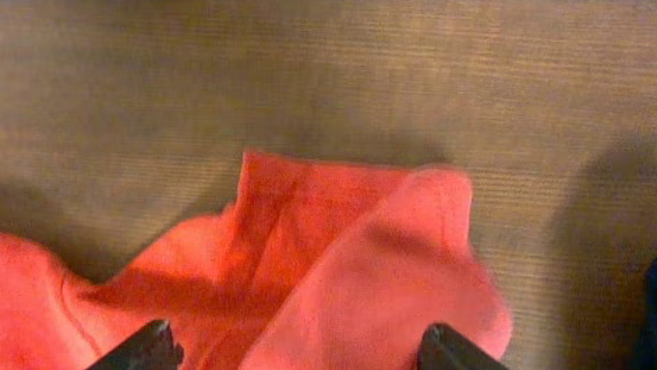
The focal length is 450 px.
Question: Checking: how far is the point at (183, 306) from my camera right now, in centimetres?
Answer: 19.8 cm

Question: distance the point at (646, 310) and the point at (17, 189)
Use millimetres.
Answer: 280 mm

